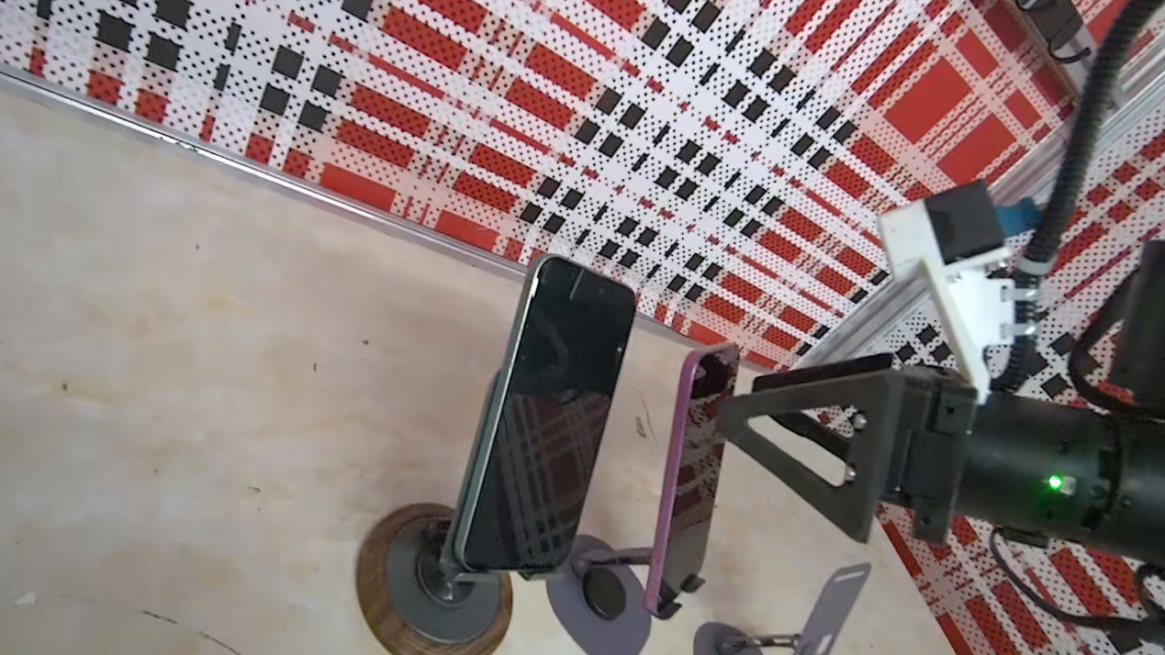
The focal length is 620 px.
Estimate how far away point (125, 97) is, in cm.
47.6
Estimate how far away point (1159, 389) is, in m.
0.245
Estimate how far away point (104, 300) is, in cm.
34.5
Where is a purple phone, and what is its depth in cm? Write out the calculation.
Location: (708, 373)
Opposite edges: (667, 617), (712, 348)
Size in pixels = √((712 - 667)² + (617 - 348)²) = 273 px
Actual size ≈ 14.9 cm
Depth = focal length · actual size / size in pixels = 620 · 14.9 / 273 = 33.8 cm
